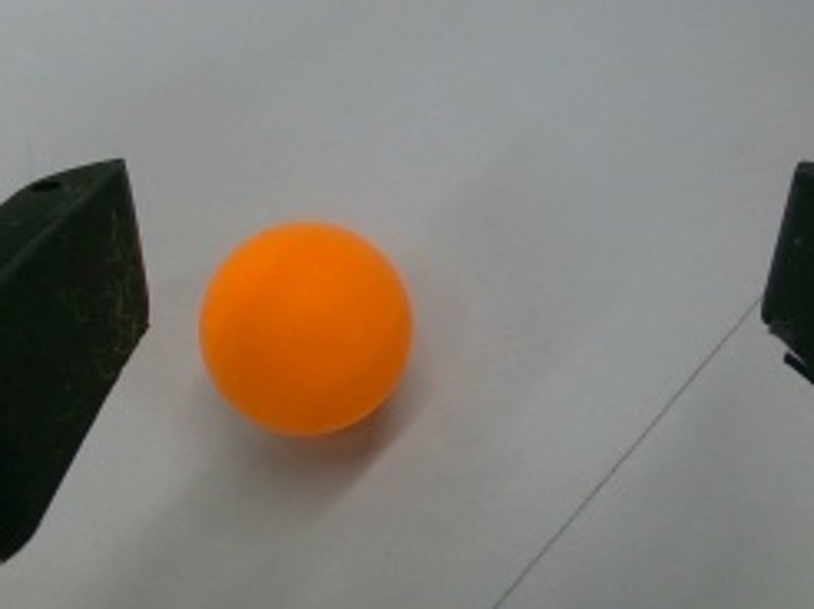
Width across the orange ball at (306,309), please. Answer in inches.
about 1.5 inches
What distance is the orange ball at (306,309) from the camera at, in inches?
about 4.9 inches
